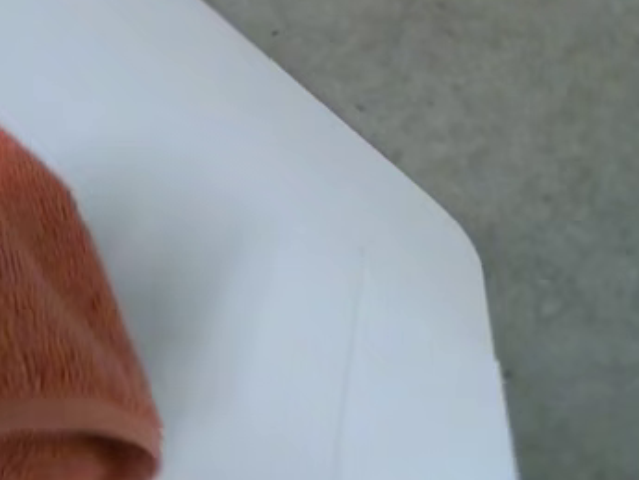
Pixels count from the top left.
How far is point <299, 34> from where the picture was taken, in centimetres? Number only.
=> 59.4
Looking at this photo, what's the depth of point <452, 167>, in centimetres? Number only.
=> 64.0
what is distance of point <295, 99> to the camera
[centimetres] Number only.
=> 58.2
What is the depth value of point <486, 191>, in centimetres? Number only.
=> 64.8
How far is point <299, 275> from me, looking through this camera, in centimetres? Number only.
=> 40.2
Camera distance of point <484, 91>, in centimetres? Number only.
=> 60.1
Estimate the distance from the camera to point <436, 193>. [centimetres] Number only.
=> 65.3
